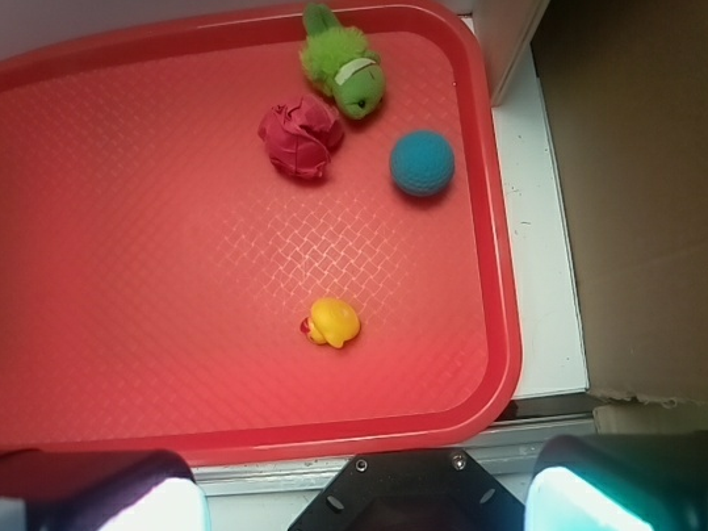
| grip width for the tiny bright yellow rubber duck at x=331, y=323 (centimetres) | 3.3 |
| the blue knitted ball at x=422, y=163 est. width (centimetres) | 4.0 |
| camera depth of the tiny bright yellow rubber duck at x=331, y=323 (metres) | 0.275 |
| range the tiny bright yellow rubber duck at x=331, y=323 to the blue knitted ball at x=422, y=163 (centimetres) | 11.5 |
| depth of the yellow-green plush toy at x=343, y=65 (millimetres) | 278 |
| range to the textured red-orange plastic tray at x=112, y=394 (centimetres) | 29.6 |
